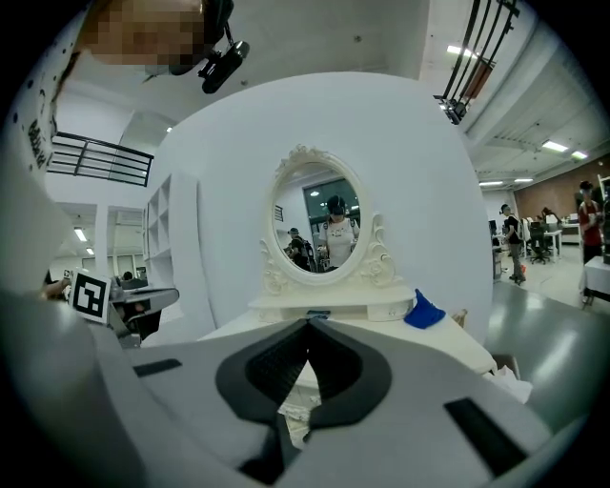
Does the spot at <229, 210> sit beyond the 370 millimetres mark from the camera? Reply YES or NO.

YES

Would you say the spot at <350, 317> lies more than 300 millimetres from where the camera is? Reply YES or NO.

YES

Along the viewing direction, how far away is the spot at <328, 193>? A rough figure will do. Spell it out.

six hundred seventy-seven millimetres

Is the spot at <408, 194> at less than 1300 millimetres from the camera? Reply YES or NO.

YES

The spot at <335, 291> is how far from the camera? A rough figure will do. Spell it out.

six hundred forty-one millimetres

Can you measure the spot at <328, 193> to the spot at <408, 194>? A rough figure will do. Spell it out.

three hundred seventy-one millimetres

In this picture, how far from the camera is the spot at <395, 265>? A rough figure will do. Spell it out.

five hundred sixty-three millimetres

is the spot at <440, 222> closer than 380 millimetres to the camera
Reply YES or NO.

NO

